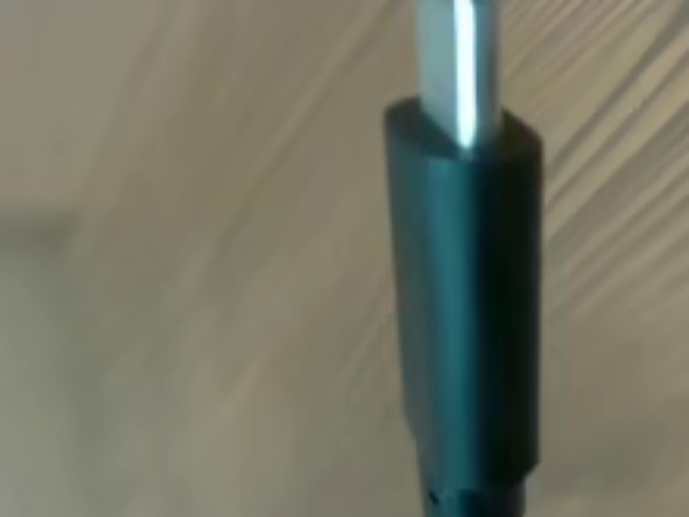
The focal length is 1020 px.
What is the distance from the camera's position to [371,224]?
1.427 ft

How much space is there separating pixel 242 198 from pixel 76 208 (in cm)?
41.5

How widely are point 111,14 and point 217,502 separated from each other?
326mm

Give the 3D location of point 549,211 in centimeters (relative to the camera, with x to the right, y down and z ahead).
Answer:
(6.6, -1.5, 32.3)

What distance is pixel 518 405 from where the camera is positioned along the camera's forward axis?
7.7cm

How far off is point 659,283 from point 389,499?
0.191 m

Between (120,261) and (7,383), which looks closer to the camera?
(120,261)

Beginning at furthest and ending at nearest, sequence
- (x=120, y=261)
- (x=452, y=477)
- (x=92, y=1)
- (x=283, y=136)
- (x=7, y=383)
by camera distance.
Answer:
(x=7, y=383) > (x=120, y=261) > (x=92, y=1) > (x=283, y=136) > (x=452, y=477)

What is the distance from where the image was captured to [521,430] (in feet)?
0.255

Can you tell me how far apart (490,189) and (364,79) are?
37.6cm

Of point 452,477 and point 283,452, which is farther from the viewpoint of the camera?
point 283,452

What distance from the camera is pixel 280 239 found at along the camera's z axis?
526 millimetres

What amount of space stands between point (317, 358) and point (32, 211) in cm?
57.6

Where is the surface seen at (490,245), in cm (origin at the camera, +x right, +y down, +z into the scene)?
(1.0, -0.1, 7.1)

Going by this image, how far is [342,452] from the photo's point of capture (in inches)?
18.41

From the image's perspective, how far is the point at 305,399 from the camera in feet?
1.652

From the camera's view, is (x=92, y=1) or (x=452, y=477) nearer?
(x=452, y=477)

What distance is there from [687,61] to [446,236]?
0.219 meters

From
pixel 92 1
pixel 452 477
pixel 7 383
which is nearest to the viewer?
pixel 452 477

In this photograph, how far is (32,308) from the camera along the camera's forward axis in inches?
40.81

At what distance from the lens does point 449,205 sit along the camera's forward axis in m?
0.070

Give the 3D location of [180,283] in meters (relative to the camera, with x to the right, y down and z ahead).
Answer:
(-0.102, 0.018, 0.684)

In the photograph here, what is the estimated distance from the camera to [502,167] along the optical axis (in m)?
0.069
